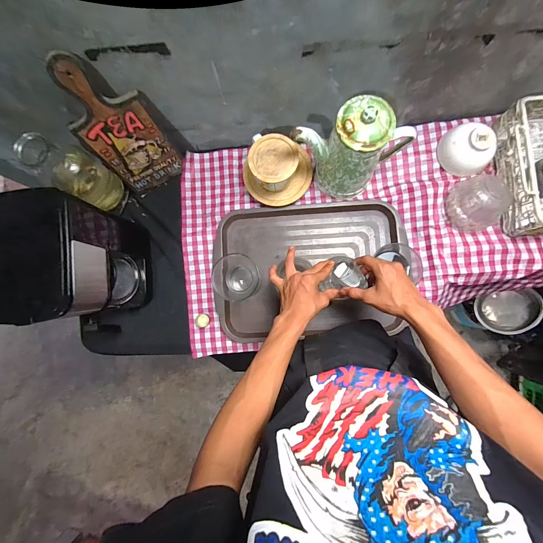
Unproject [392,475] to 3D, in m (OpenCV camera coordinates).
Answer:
(0.116, 0.196, 0.257)

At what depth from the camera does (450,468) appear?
267 mm

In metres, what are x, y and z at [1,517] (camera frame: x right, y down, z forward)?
(-1.147, 1.047, 1.137)

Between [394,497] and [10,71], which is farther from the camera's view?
[10,71]

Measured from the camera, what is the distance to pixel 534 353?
40.16 inches

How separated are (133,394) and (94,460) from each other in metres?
0.333

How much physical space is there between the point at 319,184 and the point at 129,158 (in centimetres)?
41.5

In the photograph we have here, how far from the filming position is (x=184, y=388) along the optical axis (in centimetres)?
126.5

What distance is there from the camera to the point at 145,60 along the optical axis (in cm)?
41.7

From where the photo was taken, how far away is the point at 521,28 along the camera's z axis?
15.52 inches

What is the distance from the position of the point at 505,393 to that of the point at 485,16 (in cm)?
50.1

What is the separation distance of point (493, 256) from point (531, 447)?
398mm

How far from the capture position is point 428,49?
42.2 cm

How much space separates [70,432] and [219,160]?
1420 millimetres

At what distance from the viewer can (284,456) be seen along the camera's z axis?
0.269 metres

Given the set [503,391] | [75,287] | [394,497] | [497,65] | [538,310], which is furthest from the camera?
[538,310]

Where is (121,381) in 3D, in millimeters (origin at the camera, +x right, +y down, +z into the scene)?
(-701, 516, 1254)

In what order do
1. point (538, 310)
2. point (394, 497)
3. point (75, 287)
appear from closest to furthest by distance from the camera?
point (394, 497)
point (75, 287)
point (538, 310)

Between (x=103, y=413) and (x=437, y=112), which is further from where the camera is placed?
(x=103, y=413)

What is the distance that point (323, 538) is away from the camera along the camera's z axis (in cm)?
20.8

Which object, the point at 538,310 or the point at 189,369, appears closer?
the point at 538,310

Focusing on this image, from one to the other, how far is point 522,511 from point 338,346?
244 mm

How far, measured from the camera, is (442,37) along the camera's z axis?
40.3cm
